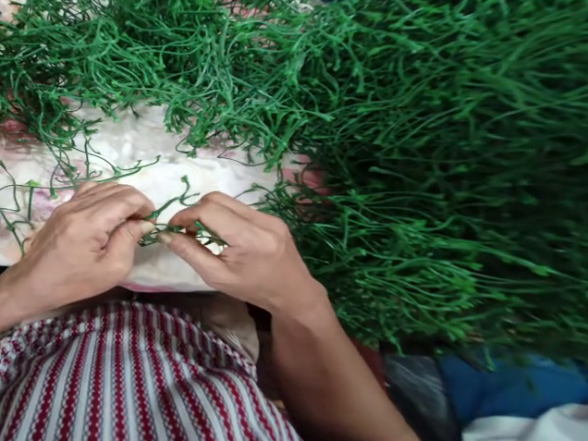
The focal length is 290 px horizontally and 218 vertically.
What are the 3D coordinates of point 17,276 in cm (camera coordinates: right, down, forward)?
(-14.8, 5.2, 13.2)

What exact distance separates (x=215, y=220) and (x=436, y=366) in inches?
37.70

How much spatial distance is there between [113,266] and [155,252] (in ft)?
0.39

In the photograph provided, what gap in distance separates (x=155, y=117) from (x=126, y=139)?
5.3cm

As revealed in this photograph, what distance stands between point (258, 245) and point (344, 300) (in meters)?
0.17

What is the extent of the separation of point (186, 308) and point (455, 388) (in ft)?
2.39

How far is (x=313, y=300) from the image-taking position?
243 mm

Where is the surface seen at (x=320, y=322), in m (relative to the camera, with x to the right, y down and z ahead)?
(0.012, 0.088, 0.250)

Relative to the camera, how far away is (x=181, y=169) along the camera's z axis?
11.82 inches

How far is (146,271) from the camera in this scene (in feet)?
0.84

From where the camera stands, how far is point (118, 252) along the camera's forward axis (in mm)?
154

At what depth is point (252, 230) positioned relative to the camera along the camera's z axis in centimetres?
19.5

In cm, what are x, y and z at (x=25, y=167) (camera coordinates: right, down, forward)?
(-23.4, -5.9, 20.2)

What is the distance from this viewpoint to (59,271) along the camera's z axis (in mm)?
129

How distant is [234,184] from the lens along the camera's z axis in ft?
1.08

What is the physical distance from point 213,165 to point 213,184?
3.0cm

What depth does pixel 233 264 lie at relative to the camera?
20.6cm

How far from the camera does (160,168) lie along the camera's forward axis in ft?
0.94

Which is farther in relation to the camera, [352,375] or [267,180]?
[267,180]
